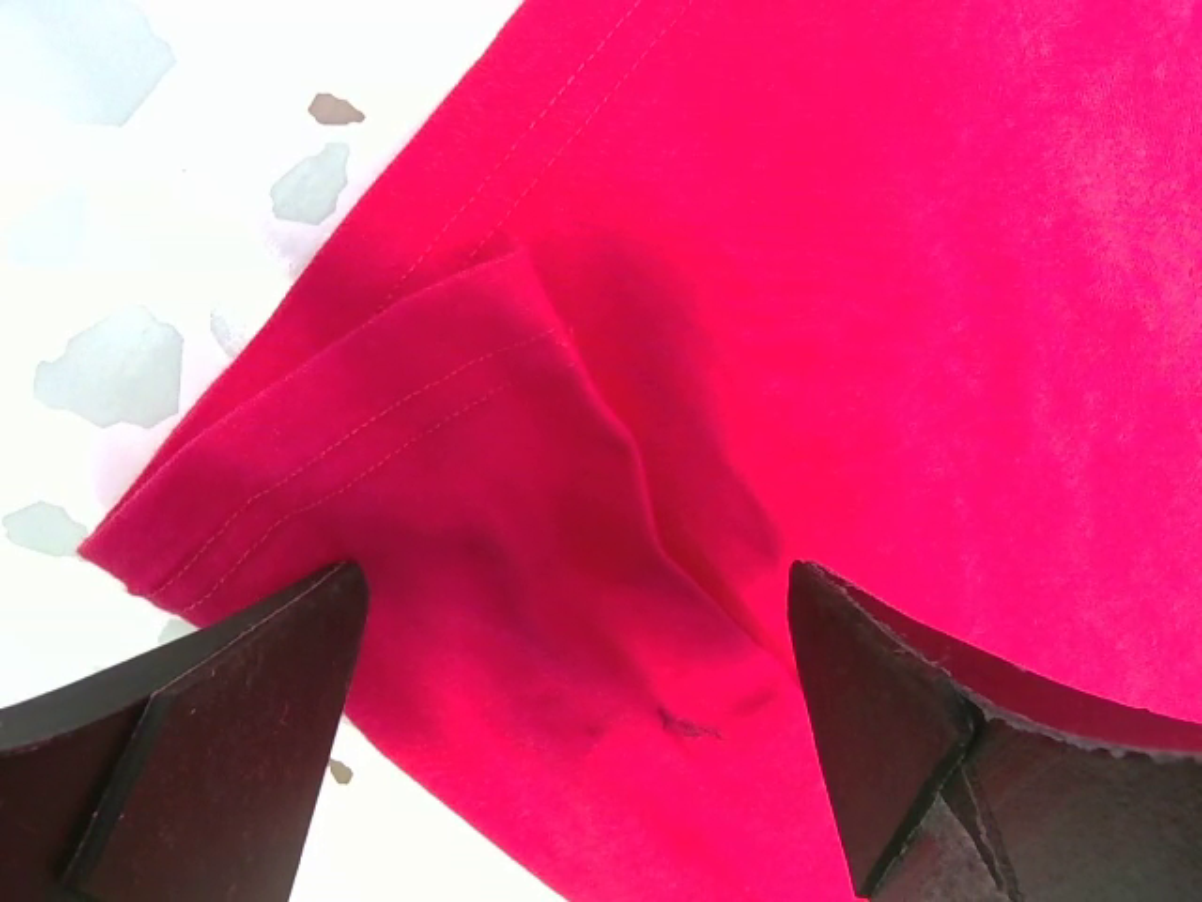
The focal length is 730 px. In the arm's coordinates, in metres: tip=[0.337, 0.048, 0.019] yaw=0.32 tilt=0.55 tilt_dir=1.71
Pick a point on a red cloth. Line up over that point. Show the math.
Red cloth: pixel (727, 290)
Where the gripper would land: (570, 565)
Error right in the picture ≈ 0.031 m
Error up in the picture ≈ 0.056 m
Picture right, in the arm's axes = (cos(yaw), sin(yaw)) = (cos(0.32), sin(0.32)) = (0.949, 0.315)
Picture up, in the arm's axes = (-sin(yaw), cos(yaw)) = (-0.315, 0.949)
Move = error right · picture right + error up · picture up = 0.031 · (0.949, 0.315) + 0.056 · (-0.315, 0.949) = (0.012, 0.063) m
New position = tip + move = (0.337, 0.048) + (0.012, 0.063) = (0.349, 0.111) m
Length of the move = √(0.012² + 0.063²) = 0.064 m
Lined up already (within 0.02 m)? 0.064 ≥ 0.02, so no
